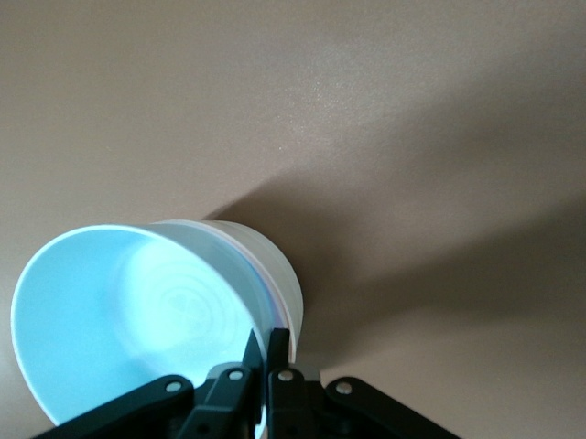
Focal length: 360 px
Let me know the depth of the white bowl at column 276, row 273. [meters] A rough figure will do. 0.17 m
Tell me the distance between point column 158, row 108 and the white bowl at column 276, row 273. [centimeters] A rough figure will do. 13 cm
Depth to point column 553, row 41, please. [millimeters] 141 mm
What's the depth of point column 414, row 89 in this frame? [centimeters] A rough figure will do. 16 cm
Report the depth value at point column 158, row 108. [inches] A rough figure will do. 9 in
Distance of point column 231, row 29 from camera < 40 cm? Yes
